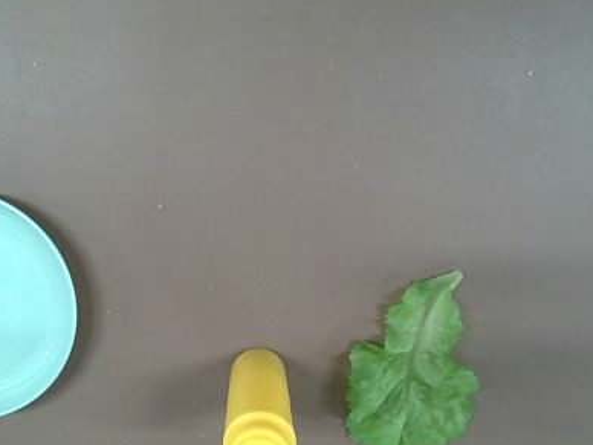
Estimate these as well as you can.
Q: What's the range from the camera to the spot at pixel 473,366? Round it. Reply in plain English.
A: The distance from the camera to the spot at pixel 473,366 is 52 cm.
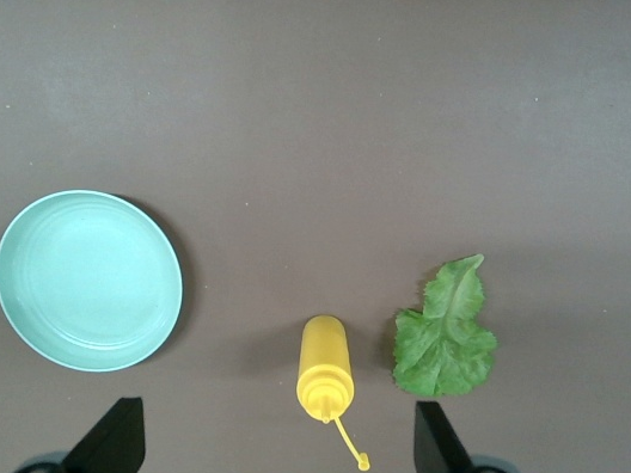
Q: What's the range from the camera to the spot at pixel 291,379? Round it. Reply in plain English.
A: The distance from the camera to the spot at pixel 291,379 is 52 cm.
